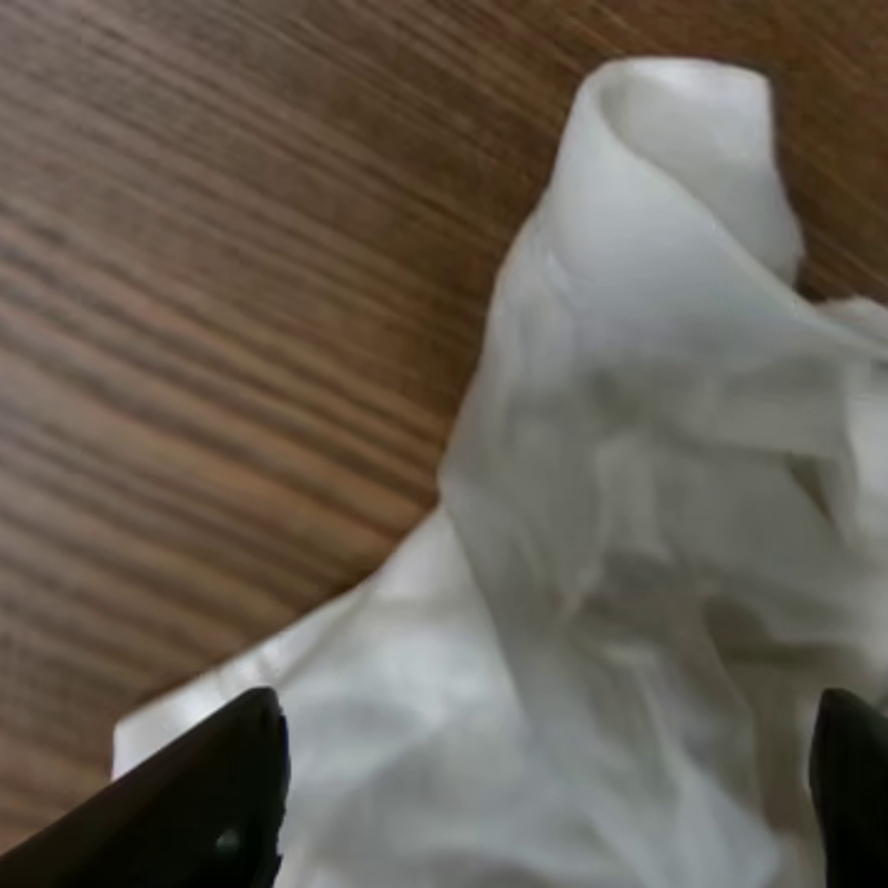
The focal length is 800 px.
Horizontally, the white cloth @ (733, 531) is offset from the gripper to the right.
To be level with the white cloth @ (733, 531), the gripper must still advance 48 millimetres.
